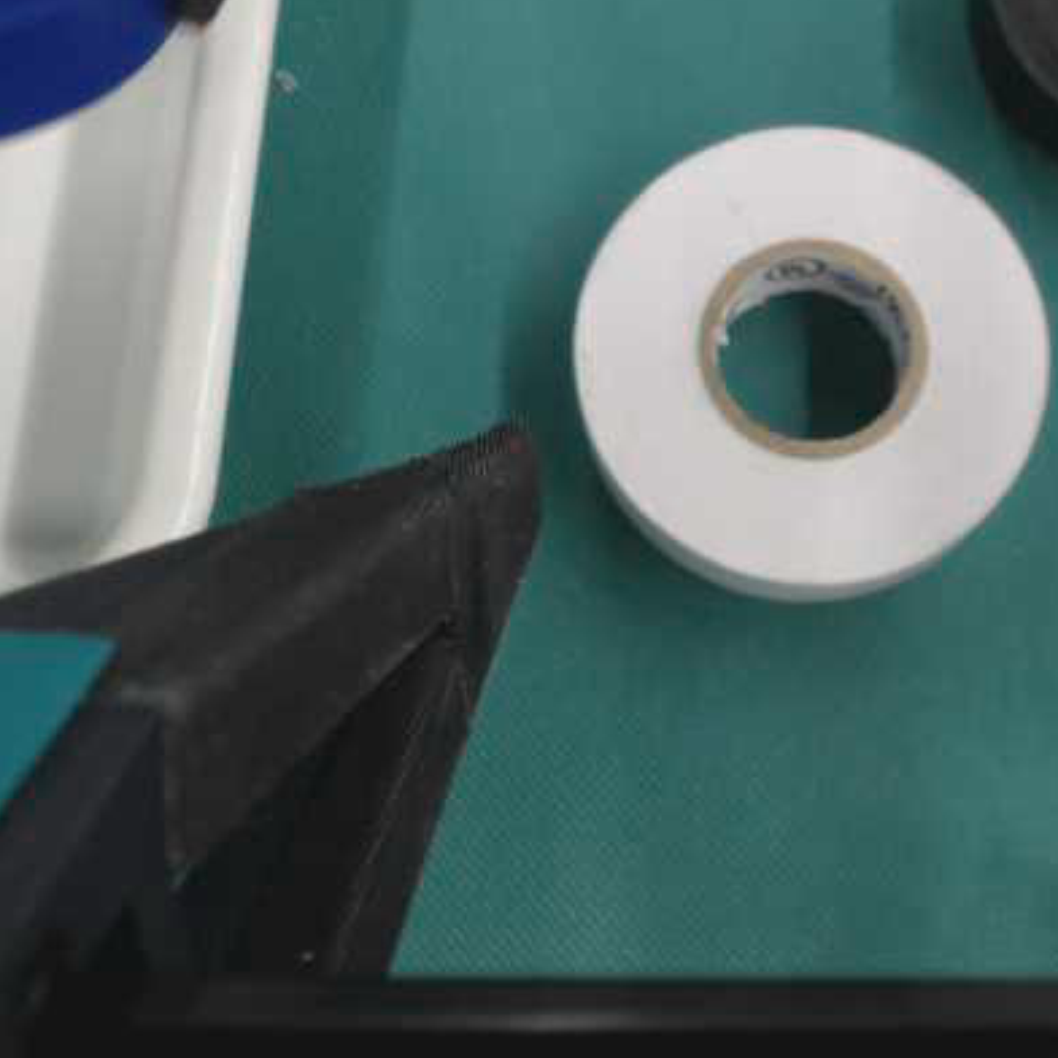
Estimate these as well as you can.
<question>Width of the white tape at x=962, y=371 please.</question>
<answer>~3.0 in</answer>
